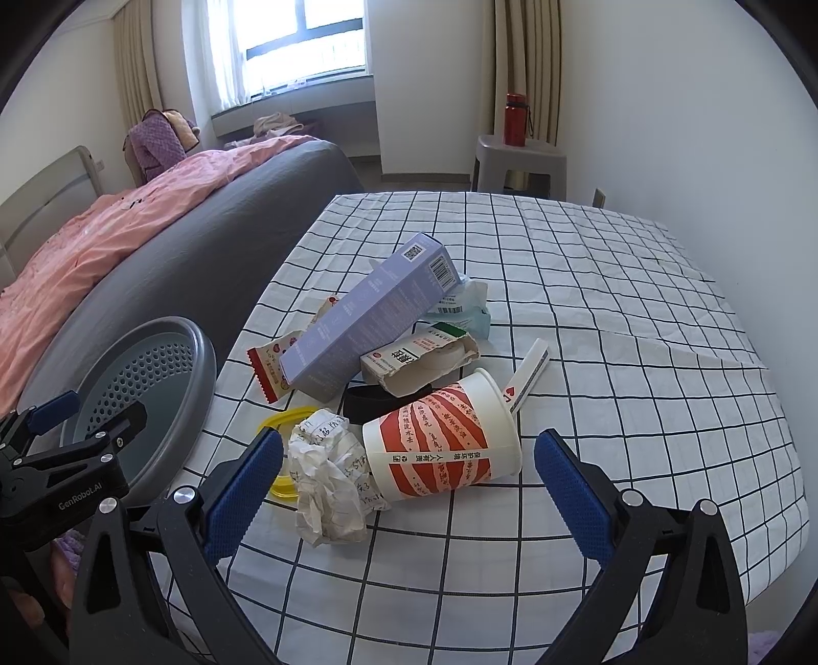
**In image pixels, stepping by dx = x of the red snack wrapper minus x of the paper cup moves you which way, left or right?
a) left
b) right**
a

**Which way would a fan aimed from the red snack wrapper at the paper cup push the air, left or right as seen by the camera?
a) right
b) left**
a

